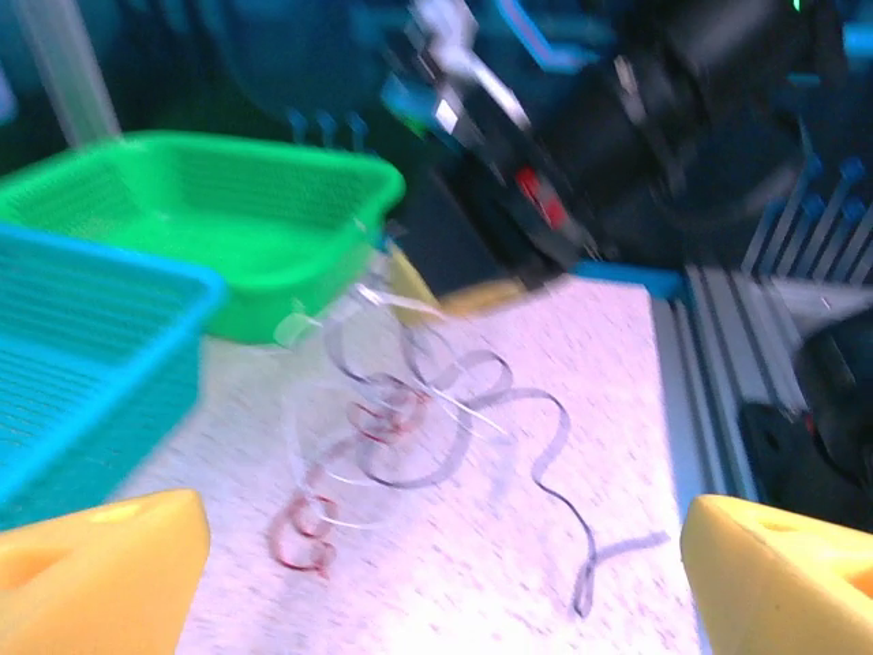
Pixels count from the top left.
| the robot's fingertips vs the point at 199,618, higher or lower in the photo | higher |
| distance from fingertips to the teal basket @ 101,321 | 436 mm |
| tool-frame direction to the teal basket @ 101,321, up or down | down |
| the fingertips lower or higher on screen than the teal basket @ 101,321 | lower |
